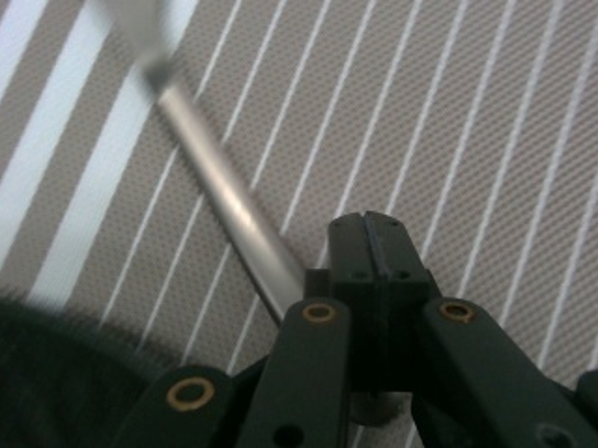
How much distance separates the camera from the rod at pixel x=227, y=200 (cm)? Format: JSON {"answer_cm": 11.2}
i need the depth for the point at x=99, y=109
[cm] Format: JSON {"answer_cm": 12.4}
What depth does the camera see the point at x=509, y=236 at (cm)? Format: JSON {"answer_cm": 10.6}
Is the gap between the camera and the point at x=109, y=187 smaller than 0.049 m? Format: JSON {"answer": false}
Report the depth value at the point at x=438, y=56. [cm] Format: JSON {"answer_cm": 11.3}
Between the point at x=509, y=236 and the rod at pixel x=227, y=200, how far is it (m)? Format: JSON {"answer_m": 0.077}
